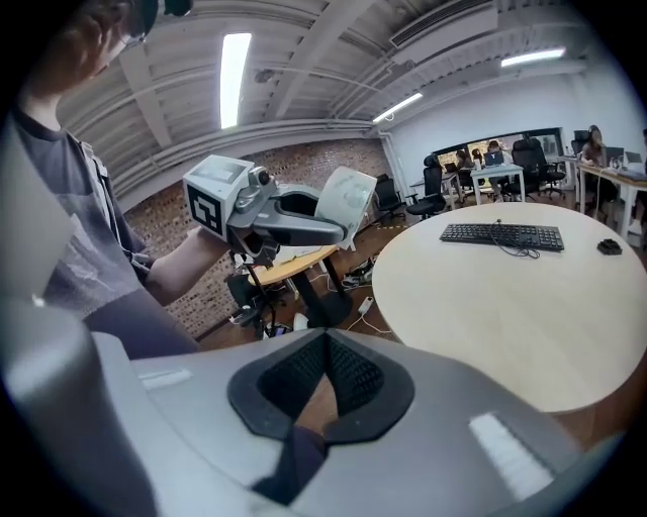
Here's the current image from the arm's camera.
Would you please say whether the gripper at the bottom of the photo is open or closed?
The gripper's jaws aren't clearly visible, so I can't tell whether it is open or closed.
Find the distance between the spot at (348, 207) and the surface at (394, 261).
Looks like 45 cm.
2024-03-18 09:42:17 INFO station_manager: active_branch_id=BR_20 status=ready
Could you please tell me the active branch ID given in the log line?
BR_20
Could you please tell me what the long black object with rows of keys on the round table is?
It is a computer keyboard.
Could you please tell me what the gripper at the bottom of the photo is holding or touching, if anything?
No object can be seen held by the gripper, though a hand is visible through the opening in its body.
